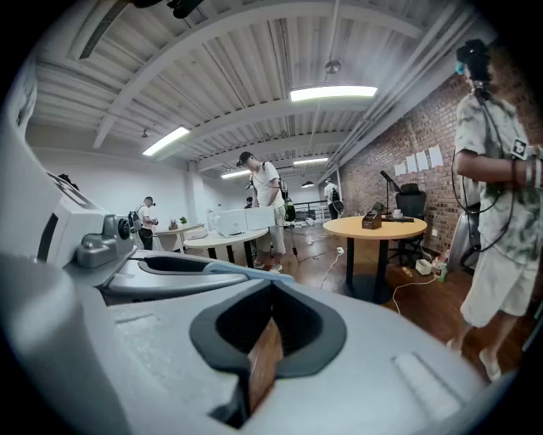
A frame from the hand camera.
[request] How far is point (201, 154) from me, looking through this camera, in feet?
[reply] 11.9 feet.
[request] how far away is point (202, 104) from point (265, 173)
(Unit: feet)
[reply] 6.2 feet.
[request] Estimate depth: point (182, 148). (Unit: feet)
[reply] 8.1 feet.
[request] How much distance separates the camera from point (265, 173), in feet?
[reply] 5.3 feet.
[request] I'm checking: point (361, 149) further than 20 feet from the camera?
[reply] No.
